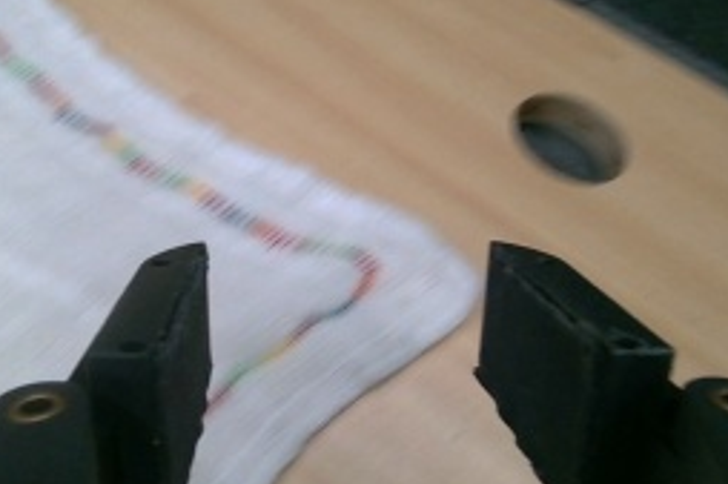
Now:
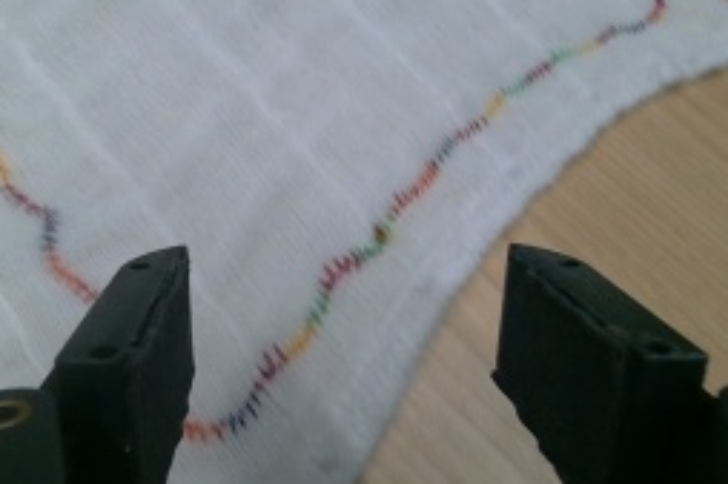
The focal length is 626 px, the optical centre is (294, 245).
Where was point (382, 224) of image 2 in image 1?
out of view
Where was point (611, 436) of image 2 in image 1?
on the gripper
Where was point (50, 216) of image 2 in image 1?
out of view
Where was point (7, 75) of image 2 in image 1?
out of view
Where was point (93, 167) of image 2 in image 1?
out of view
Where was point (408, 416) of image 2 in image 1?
out of view
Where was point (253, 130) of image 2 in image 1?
out of view
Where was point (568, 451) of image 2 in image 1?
on the gripper
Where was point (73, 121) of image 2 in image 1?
out of view
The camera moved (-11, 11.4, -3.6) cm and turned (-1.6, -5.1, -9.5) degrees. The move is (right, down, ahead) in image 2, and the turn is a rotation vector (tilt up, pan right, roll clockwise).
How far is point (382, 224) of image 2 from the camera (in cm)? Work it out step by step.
Same point in image 1: out of view, so can't triangulate
Depth ≈ 16.8 cm
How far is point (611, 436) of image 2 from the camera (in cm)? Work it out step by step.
Same point in image 1: it moves with the camera, so can't triangulate
Depth ≈ 7.0 cm
